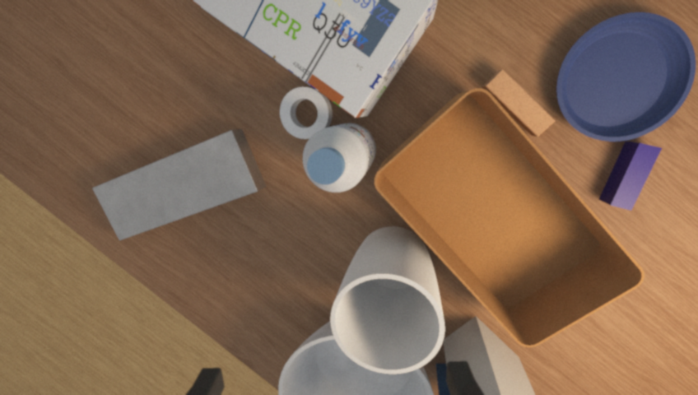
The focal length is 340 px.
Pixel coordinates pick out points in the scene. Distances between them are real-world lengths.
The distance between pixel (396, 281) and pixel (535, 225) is 17.3 centimeters.
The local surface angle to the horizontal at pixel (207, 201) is 0°.
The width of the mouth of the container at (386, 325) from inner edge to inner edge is 9.0 centimeters.
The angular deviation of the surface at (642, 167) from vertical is 90°.
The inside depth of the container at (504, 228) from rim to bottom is 7.2 centimeters.
